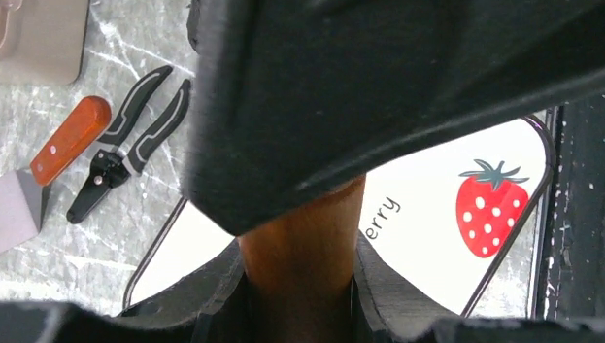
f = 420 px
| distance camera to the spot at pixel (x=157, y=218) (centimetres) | 40.7 |
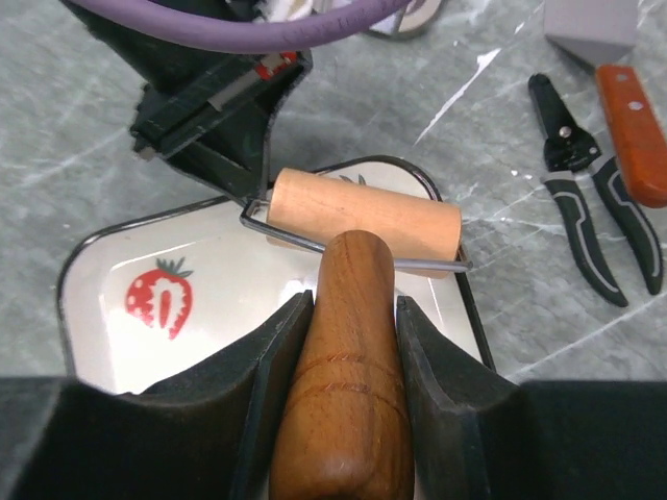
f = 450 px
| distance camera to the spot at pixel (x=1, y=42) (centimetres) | 36.9 |
